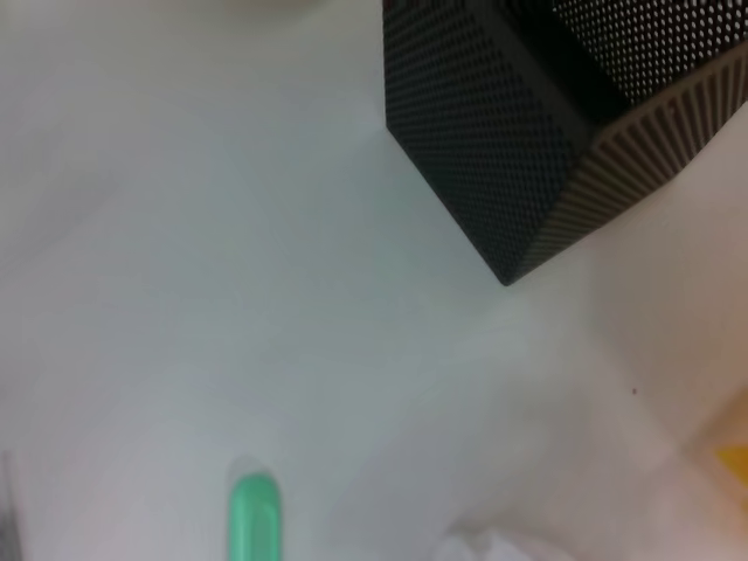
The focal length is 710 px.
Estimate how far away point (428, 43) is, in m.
0.166
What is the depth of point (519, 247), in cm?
19.3
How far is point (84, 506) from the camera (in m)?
0.214
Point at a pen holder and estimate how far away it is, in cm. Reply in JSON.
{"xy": [549, 117], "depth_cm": 13.4}
